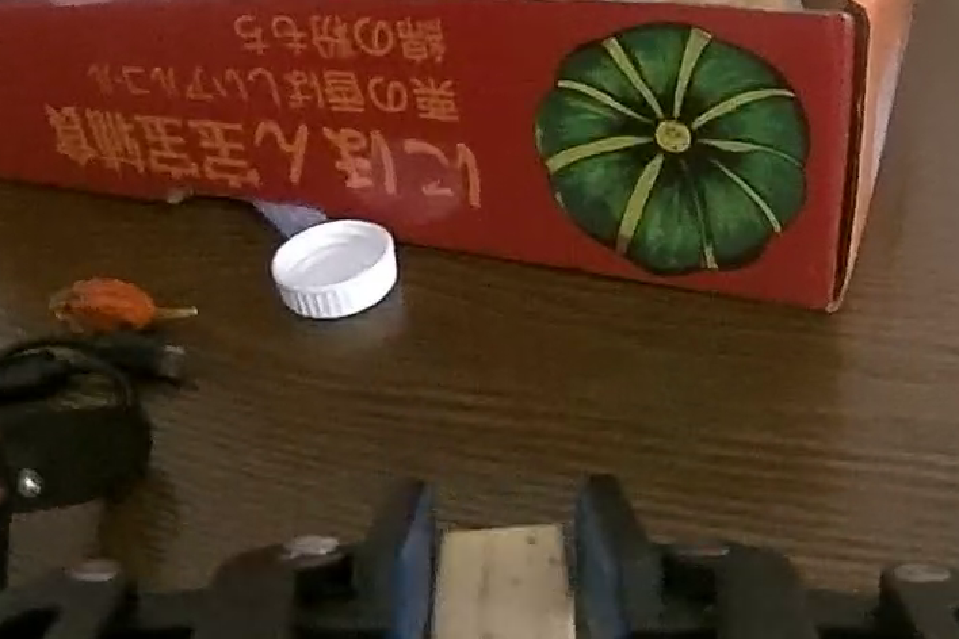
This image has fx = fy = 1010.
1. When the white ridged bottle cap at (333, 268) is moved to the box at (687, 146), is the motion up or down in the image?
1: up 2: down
1
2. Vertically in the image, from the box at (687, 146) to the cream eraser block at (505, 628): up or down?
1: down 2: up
1
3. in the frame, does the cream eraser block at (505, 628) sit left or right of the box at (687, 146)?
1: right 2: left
2
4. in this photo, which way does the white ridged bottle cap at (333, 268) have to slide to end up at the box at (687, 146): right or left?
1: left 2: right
2
